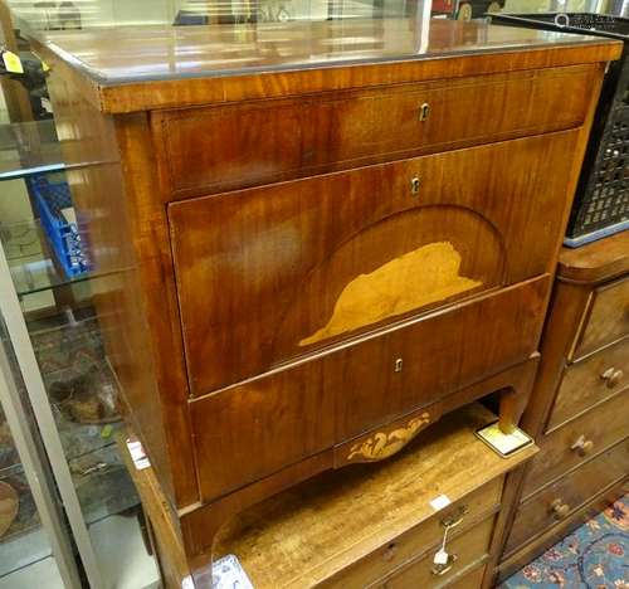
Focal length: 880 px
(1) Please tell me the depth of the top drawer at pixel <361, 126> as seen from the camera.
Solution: Looks like 1.45 m.
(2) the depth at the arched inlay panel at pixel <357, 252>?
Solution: Around 1.57 m.
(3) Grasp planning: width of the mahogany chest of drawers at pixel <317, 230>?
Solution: About 1.05 m across.
